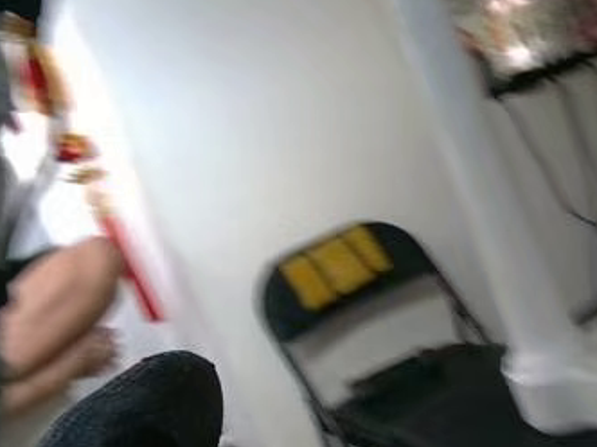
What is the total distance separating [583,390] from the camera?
0.361 m

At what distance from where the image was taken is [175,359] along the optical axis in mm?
95

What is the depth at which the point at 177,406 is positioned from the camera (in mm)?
83

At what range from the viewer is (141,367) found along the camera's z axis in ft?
0.303

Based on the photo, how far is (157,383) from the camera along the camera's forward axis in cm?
8.6

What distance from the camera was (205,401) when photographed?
93mm
